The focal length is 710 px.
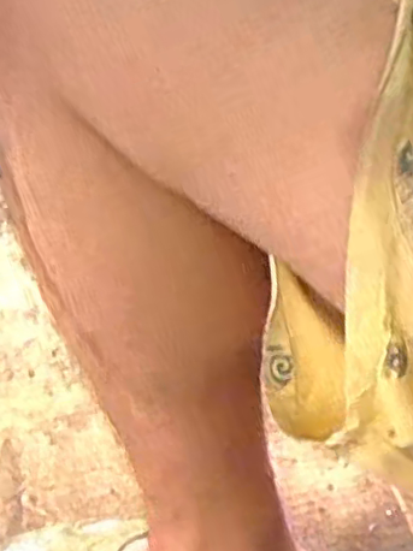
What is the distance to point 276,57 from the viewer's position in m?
0.246

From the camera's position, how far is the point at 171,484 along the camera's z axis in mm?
410

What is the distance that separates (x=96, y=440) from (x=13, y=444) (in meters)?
0.075

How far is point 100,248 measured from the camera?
0.998 feet

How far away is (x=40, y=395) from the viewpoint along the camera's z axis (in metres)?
0.652

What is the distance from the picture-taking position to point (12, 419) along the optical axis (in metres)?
0.635

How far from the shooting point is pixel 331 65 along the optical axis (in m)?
0.249

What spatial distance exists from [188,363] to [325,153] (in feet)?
0.429

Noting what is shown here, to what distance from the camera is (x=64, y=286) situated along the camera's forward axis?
323 mm

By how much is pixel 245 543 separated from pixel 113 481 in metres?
0.199

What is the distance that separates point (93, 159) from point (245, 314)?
0.104 metres

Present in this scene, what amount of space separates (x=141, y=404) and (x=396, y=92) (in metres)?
0.202

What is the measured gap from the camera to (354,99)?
252mm

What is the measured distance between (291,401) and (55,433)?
0.335 meters

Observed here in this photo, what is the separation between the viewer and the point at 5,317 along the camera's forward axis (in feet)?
2.291

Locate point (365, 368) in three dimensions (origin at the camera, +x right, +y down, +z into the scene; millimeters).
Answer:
(63, 38, 291)

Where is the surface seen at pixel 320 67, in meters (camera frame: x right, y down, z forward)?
(0.038, -0.070, 0.249)

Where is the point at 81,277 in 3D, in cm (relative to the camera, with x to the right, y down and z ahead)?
(-5.5, 0.1, 31.2)
